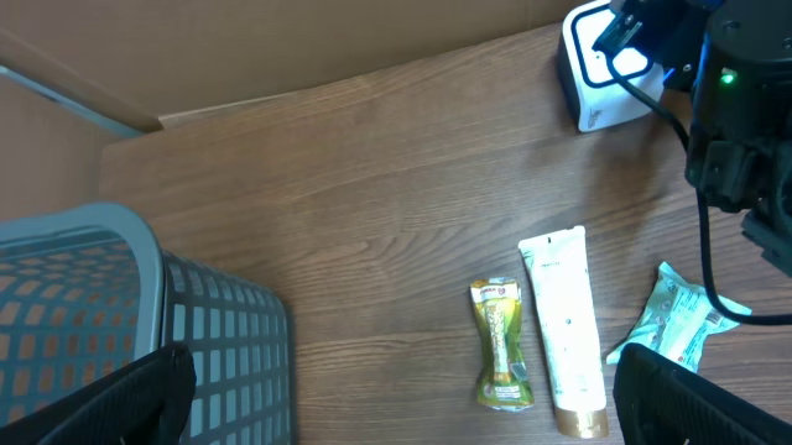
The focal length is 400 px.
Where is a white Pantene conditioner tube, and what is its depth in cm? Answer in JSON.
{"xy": [553, 251], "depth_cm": 44.7}
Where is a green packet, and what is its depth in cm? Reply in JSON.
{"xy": [504, 393], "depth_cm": 39.5}
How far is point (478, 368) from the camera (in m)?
0.466
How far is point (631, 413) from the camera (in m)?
0.083
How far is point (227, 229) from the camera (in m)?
0.601
